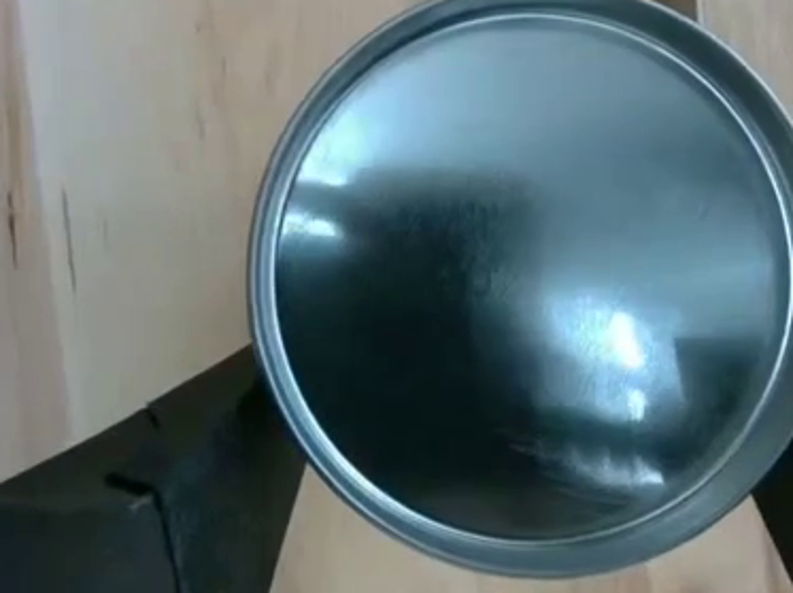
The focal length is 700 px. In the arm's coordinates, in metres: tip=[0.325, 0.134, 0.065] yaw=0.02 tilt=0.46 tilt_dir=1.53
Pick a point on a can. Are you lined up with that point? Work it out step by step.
Can: at (543, 270)
Going straight down, the gripper lands at: (534, 359)
Error right in the image ≈ -0.003 m
Error up in the image ≈ 0.013 m
Image right, in the arm's axes = (cos(yaw), sin(yaw)) = (cos(0.02), sin(0.02)) = (1.000, 0.020)
Image up, in the arm's axes = (-sin(yaw), cos(yaw)) = (-0.020, 1.000)
Move = error right × image right + error up × image up = -0.003 × (1.000, 0.020) + 0.013 × (-0.020, 1.000) = (-0.003, 0.013) m
New position = tip + move = (0.325, 0.134) + (-0.003, 0.013) = (0.322, 0.147) m
Distance to move = √((-0.003)² + 0.013²) = 0.013 m
Lined up (within 0.02 m)? 0.013 < 0.02, so yes
